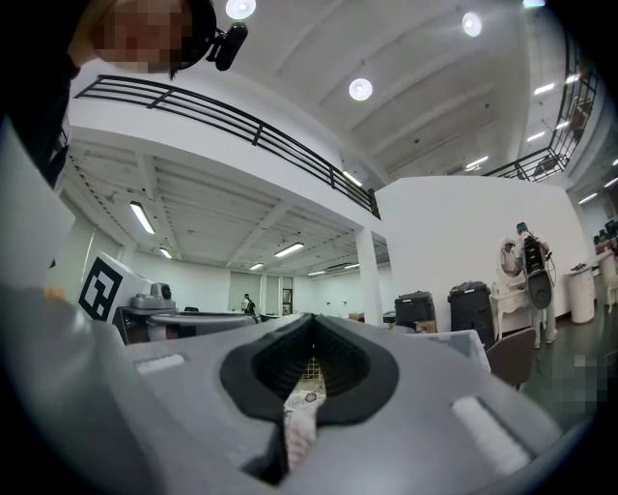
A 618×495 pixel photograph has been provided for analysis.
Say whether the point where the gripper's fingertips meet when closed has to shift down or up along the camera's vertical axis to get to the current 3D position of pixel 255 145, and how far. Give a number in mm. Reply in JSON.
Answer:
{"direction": "up", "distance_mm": 1346}

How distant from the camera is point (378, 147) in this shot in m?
4.830

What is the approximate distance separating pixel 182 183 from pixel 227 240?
2026mm

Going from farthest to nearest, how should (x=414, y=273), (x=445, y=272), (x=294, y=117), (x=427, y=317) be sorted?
(x=294, y=117), (x=414, y=273), (x=445, y=272), (x=427, y=317)

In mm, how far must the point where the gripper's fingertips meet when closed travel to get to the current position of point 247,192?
2205

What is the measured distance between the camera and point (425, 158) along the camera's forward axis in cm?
478.1

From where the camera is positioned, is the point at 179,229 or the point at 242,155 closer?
the point at 242,155

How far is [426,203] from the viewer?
2.516 meters

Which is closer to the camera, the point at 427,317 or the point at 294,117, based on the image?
the point at 427,317

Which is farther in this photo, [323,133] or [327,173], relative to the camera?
[323,133]

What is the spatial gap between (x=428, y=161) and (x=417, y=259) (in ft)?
17.957

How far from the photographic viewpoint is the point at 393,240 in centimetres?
296.8

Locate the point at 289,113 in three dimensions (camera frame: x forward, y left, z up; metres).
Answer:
(2.757, 0.569, 3.058)

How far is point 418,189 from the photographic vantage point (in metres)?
2.690

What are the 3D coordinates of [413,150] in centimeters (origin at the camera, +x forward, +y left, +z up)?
(463.3, -409.2, 375.7)

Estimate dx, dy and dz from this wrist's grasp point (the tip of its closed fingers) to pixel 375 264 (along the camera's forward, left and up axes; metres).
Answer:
(2.357, -1.113, -0.336)

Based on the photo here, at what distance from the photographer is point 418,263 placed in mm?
2444

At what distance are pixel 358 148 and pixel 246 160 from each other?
14.124ft

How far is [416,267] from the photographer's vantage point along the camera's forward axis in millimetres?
2462

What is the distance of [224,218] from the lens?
245.9cm

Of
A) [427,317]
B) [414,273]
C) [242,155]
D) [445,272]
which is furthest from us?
[414,273]

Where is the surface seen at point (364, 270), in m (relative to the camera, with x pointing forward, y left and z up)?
(2.438, -0.897, -0.482)

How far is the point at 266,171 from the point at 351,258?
474.4 cm

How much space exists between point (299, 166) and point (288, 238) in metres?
1.789

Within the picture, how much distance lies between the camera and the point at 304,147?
237.5 cm

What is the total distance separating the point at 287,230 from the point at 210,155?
2.156 meters

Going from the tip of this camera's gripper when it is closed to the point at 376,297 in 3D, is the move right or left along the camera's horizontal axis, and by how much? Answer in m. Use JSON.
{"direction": "right", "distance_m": 1.033}
